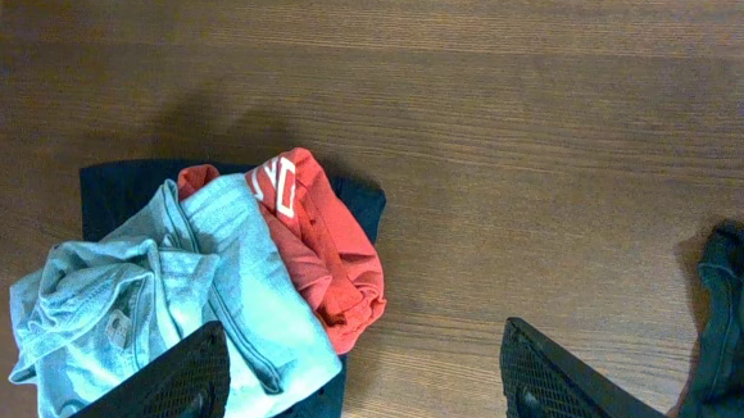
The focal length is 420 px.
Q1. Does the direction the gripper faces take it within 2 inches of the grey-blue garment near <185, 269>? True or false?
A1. False.

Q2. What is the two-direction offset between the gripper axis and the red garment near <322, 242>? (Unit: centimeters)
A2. Aligning the claw with the red garment near <322, 242> in the gripper frame takes 4 centimeters to the left and 11 centimeters down.

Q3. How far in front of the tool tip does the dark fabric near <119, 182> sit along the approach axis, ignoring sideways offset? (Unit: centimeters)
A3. Roughly 27 centimeters ahead of the tips.

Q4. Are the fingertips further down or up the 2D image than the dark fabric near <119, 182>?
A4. In the 2D image, the fingertips appear further down.

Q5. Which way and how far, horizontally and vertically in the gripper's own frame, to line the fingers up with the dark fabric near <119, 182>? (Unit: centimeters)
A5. The in-plane displacement from the gripper axis to the dark fabric near <119, 182> amounts to 23 centimeters to the left and 9 centimeters down.

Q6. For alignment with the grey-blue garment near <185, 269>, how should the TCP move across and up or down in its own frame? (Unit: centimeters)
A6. You'd move 12 centimeters to the left and 9 centimeters down.

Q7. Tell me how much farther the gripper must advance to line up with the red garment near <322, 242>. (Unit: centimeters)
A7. Looks like 21 centimeters.

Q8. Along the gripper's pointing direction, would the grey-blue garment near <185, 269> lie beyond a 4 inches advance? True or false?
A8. True.

